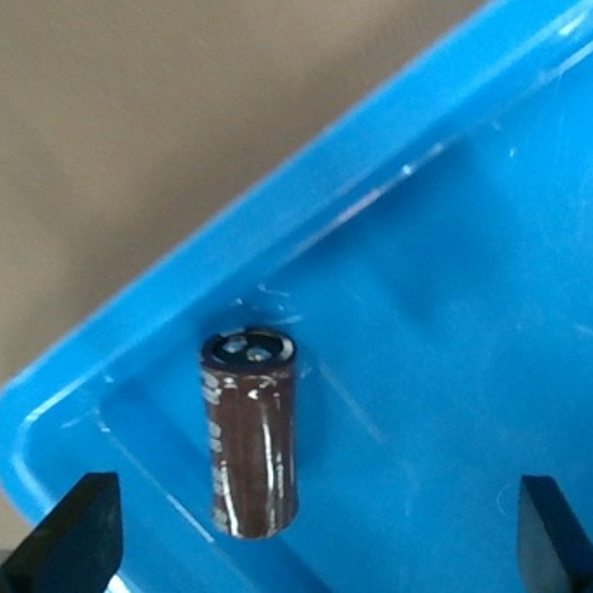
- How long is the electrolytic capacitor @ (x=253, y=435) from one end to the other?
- 6.9 centimetres
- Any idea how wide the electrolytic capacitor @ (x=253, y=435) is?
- 2.6 centimetres
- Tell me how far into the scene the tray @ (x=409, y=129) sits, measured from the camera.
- 15.6 centimetres
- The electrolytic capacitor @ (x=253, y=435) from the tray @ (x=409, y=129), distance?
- 10.5 centimetres
